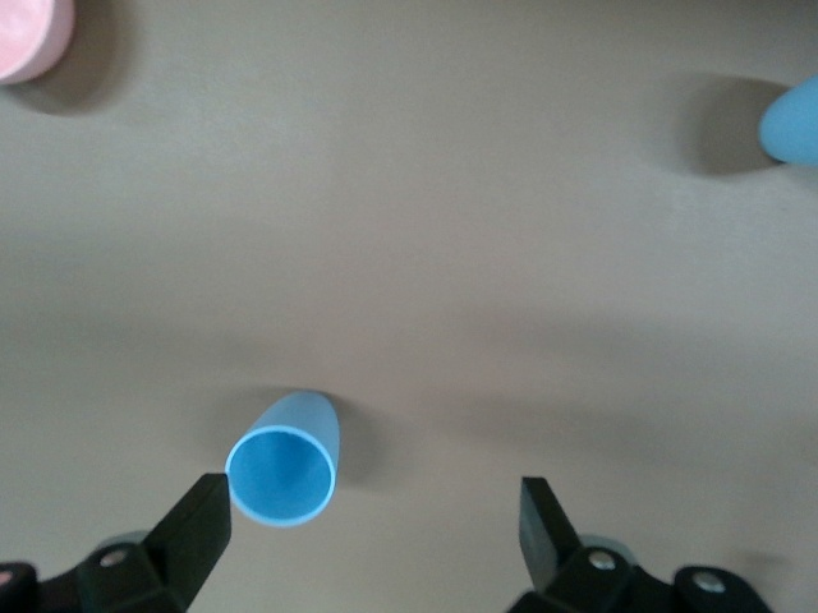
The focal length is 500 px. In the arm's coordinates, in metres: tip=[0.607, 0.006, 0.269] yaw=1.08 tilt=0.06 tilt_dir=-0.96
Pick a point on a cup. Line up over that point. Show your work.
Cup: at (283, 465)
Where the gripper would land: (405, 323)
Offset right in the image ≈ -0.103 m
Offset up in the image ≈ -0.112 m
Image right, in the arm's axes = (cos(yaw), sin(yaw)) = (cos(1.08), sin(1.08)) = (0.471, 0.882)
Image up, in the arm's axes = (-sin(yaw), cos(yaw)) = (-0.882, 0.471)
Move = offset right × image right + offset up × image up = -0.103 × (0.471, 0.882) + (-0.112) × (-0.882, 0.471) = (0.050, -0.144) m
New position = tip + move = (0.607, 0.006) + (0.050, -0.144) = (0.657, -0.138) m
Length of the move = √(0.050² + (-0.144)²) = 0.152 m
Lined up already (within 0.02 m)? 0.152 ≥ 0.02, so no
